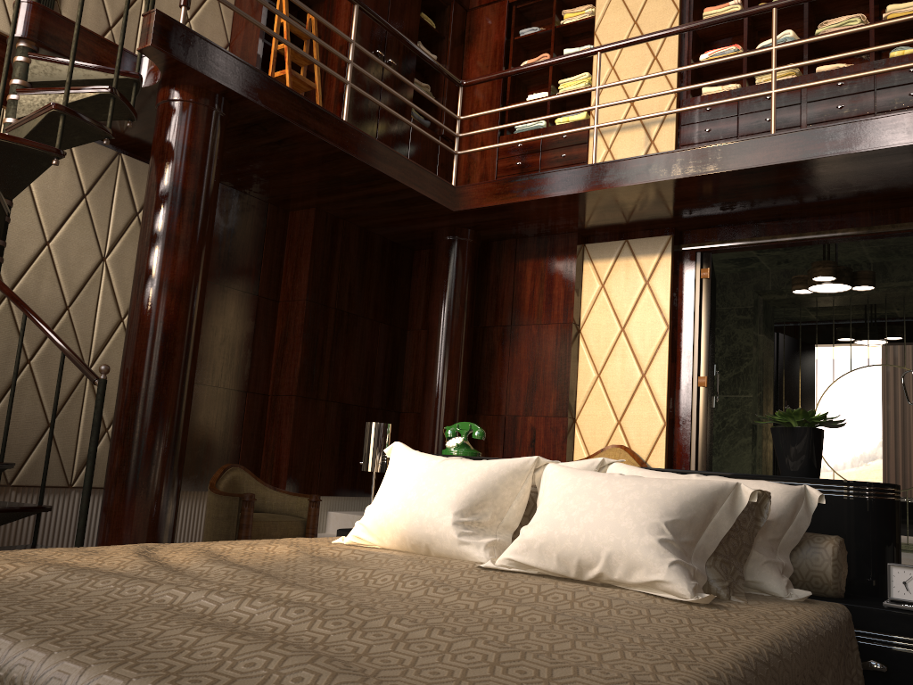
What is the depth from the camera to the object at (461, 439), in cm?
302.6
